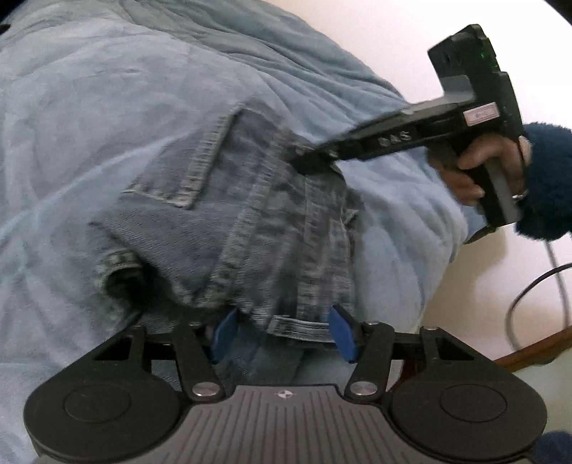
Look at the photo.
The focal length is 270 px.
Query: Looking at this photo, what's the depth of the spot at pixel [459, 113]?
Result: 12.6 cm or so.
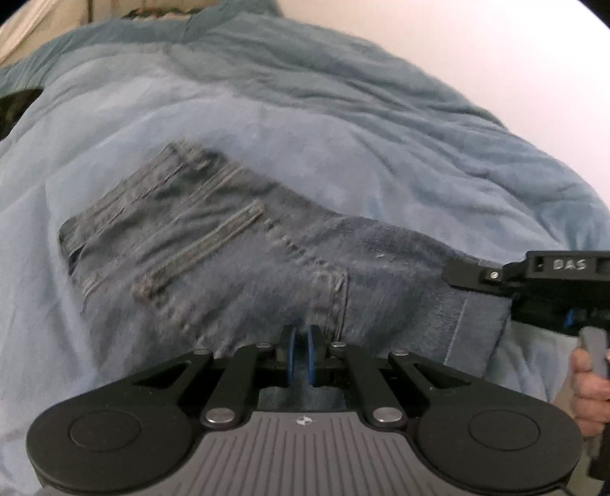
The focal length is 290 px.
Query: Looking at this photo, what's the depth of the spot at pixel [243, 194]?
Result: 22.3 cm or so.
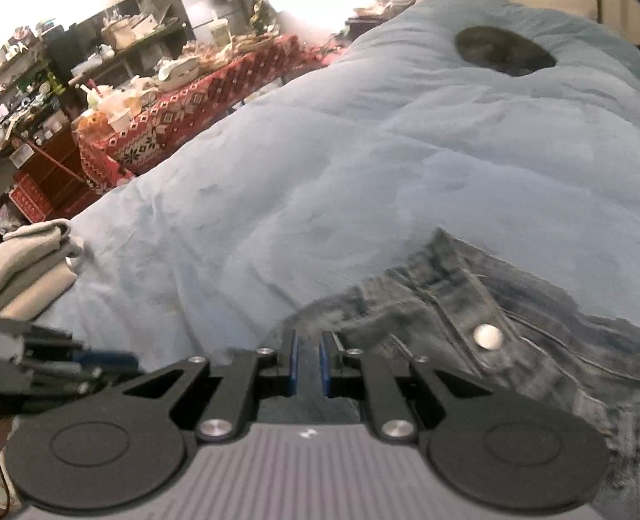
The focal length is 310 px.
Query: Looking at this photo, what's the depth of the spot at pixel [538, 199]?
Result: 27.2 cm or so.
